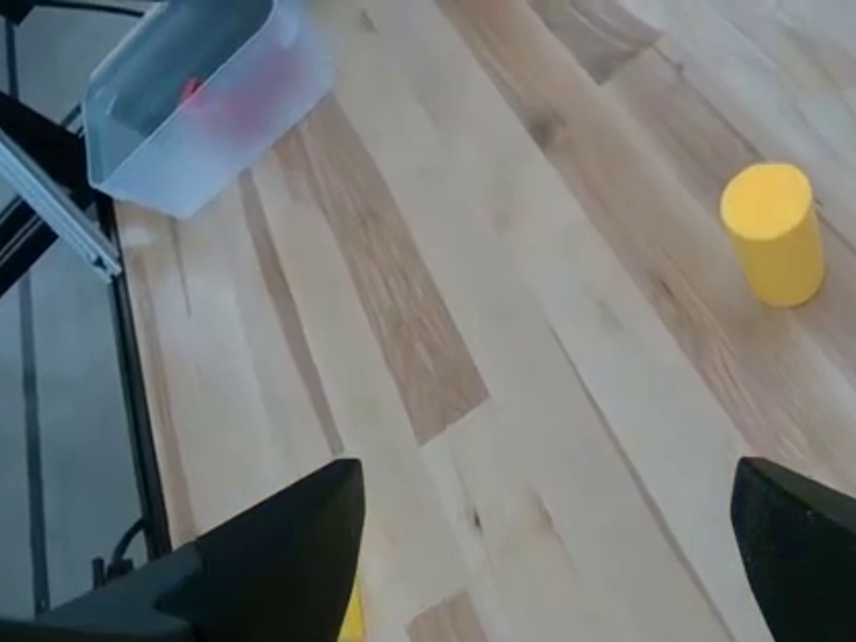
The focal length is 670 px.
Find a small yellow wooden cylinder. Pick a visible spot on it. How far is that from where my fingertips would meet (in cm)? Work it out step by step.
Where the fingertips would meet: at (551, 488), depth ≈ 10.9 cm
Small yellow wooden cylinder: at (770, 215), depth ≈ 22.6 cm
Forward = object depth - fingertip depth = 22.6 - 10.9 = 11.7 cm
Right of the fingertips ≈ 8.6 cm
Down from the fingertips ≈ -7.2 cm
Distance = √(forward² + right² + down²) = √(11.7² + 8.6² + (-7.2)²) = 16.2 cm
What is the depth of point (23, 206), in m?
0.601
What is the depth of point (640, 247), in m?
0.316
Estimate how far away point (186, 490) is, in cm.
42.6
